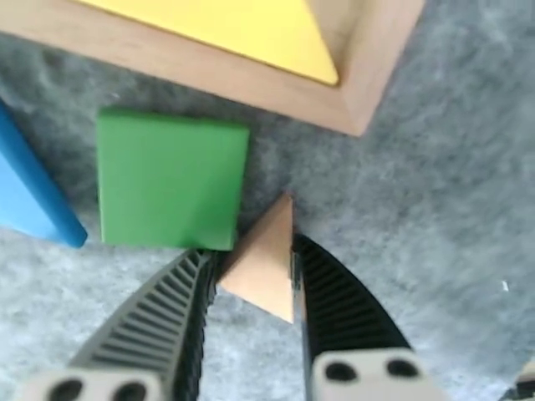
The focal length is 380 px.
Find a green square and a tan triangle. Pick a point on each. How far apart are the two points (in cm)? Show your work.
Green square: at (170, 180), depth ≈ 9.8 cm
Tan triangle: at (260, 276), depth ≈ 11.7 cm
Difference in the image plane ≈ 3.7 cm
Depth difference = 11.7 - 9.8 = 1.9 cm
Straight-line distance = √(difference in the image plane² + depth difference²) = √(3.7² + 1.9²) = 4.2 cm
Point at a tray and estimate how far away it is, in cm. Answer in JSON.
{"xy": [369, 74], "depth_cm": 9.1}
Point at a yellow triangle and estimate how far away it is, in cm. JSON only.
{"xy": [243, 30], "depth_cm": 8.3}
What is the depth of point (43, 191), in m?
0.095
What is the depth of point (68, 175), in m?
0.105
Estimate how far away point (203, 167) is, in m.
0.097
